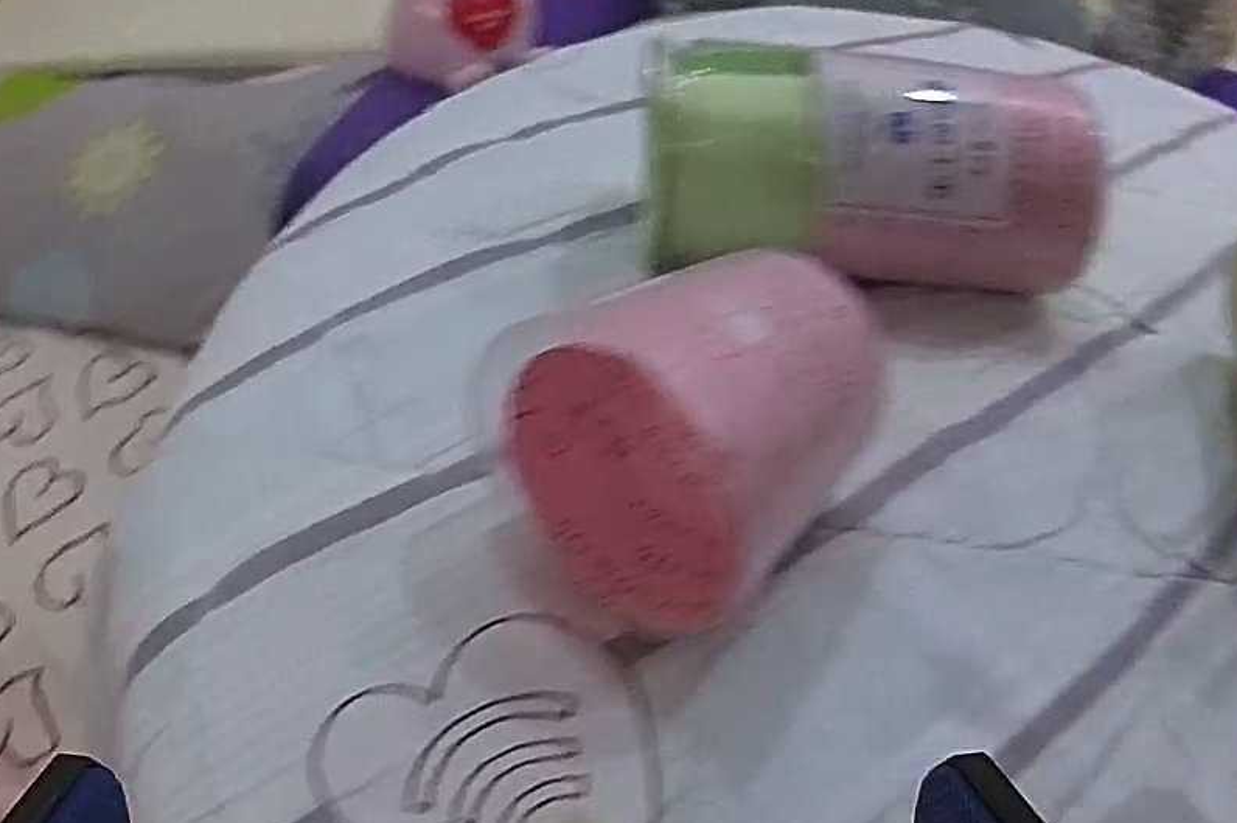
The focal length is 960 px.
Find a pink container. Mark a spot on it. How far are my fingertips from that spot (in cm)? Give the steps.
Where the fingertips would meet: pixel (512, 737), depth ≈ 13.1 cm
Pink container: pixel (678, 423), depth ≈ 15.3 cm
Forward = object depth − fingertip depth = 15.3 − 13.1 = 2.2 cm
Right of the fingertips ≈ 2.7 cm
Down from the fingertips ≈ -4.5 cm
Straight-line distance = √(forward² + right² + down²) = √(2.2² + 2.7² + (-4.5)²) = 5.7 cm
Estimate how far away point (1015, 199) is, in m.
0.224
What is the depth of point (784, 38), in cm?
38.3
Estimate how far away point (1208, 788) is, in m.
0.156
